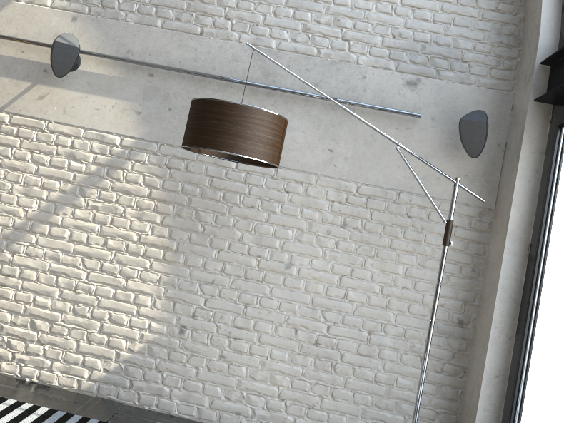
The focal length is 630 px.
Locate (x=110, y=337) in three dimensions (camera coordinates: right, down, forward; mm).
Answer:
(-1137, 831, 4265)

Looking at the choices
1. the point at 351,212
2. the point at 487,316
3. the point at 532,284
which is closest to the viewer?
the point at 532,284

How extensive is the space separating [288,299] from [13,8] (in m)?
2.79

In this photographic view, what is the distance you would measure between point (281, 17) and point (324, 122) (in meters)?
0.79

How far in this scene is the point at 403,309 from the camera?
4.17 meters

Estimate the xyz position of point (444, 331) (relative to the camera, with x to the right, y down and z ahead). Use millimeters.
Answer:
(1039, 762, 4157)

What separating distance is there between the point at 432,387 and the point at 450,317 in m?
0.46

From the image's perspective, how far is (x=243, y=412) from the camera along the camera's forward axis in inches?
166

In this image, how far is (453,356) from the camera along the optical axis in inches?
164

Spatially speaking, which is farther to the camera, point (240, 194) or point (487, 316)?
point (240, 194)

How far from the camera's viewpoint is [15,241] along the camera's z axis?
4310mm

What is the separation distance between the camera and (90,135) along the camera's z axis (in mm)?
4295

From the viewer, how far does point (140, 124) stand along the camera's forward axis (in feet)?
14.0

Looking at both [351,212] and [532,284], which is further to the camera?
[351,212]

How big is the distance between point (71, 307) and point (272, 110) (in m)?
1.88

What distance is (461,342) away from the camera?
4.15 m

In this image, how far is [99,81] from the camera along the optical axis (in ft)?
14.1

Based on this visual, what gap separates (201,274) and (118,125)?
1167 millimetres

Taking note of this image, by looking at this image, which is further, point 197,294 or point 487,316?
point 197,294

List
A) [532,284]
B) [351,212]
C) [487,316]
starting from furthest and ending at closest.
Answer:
[351,212] → [487,316] → [532,284]

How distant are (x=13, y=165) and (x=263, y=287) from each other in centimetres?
191

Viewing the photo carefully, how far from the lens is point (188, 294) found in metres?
4.24

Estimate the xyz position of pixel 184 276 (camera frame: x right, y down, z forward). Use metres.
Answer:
(-0.65, 0.43, 4.25)
